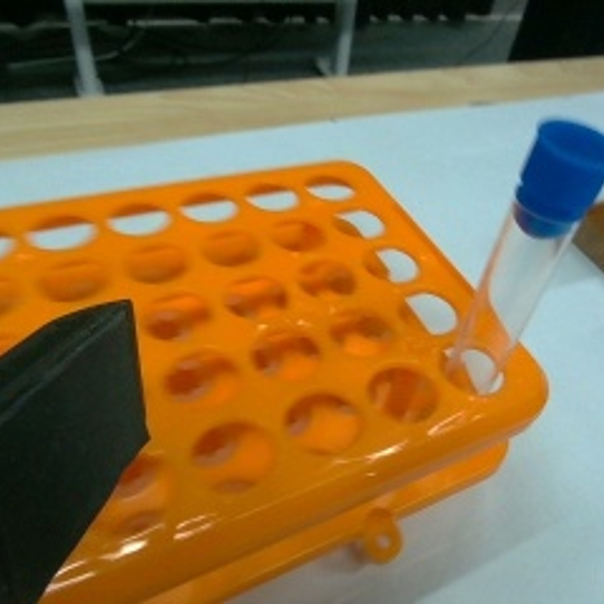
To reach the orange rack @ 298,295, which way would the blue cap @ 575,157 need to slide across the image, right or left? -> left
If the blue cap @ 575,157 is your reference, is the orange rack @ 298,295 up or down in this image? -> down
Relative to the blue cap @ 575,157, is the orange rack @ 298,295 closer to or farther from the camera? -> farther
